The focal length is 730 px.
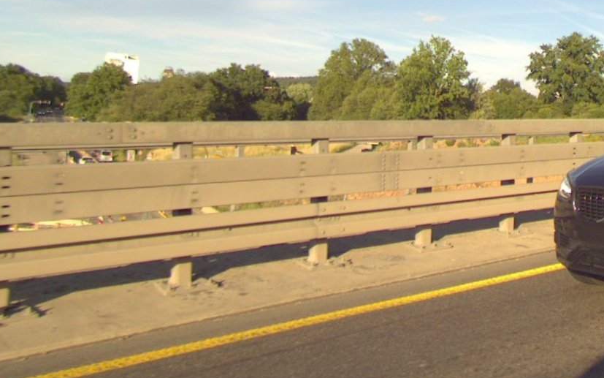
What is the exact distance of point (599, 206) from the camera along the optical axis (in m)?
5.58

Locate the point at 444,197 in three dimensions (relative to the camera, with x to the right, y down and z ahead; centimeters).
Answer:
(147, 9, 738)

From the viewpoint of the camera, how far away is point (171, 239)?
169 ft

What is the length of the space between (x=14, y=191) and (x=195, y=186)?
4.19 ft

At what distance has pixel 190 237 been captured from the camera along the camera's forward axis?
52.0 m

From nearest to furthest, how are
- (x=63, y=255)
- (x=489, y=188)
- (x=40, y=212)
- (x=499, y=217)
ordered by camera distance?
(x=40, y=212), (x=489, y=188), (x=499, y=217), (x=63, y=255)

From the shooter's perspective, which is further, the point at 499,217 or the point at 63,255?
the point at 63,255

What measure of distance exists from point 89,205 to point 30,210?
1.27 ft

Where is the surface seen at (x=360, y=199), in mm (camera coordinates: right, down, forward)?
(557, 93, 6789)

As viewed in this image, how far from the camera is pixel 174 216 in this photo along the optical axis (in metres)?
5.85

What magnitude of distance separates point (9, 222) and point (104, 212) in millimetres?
618

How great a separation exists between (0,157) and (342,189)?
9.14 ft

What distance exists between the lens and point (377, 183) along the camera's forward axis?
22.7 feet

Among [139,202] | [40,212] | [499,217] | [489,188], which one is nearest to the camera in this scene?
[40,212]

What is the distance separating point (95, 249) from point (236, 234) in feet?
48.0

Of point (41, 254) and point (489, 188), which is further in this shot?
point (41, 254)

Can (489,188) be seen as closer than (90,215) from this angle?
No

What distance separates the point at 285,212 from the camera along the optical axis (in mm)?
6361

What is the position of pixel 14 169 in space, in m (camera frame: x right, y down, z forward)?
(-1.88, -0.14, 5.21)

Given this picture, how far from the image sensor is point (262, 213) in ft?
20.5

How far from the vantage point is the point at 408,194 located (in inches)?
282

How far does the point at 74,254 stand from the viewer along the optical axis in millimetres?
48598

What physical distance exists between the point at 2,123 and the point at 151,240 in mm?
46207
